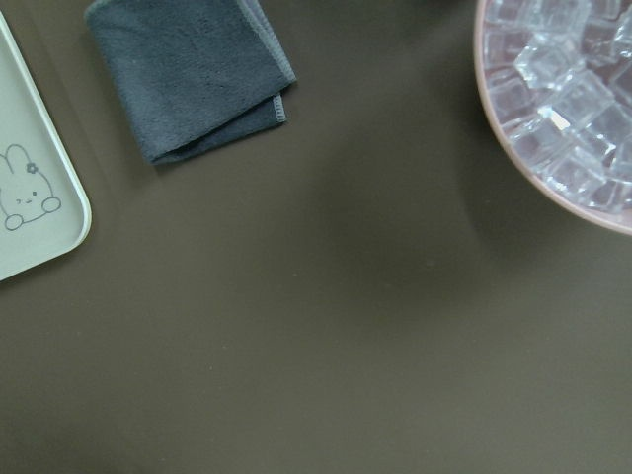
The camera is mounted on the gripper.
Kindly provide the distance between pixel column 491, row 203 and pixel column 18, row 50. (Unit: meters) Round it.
0.39 m
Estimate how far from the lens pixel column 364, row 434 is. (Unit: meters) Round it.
0.37 m
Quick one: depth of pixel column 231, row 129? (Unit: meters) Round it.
0.34 m
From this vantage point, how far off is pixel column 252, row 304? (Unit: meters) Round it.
0.37 m
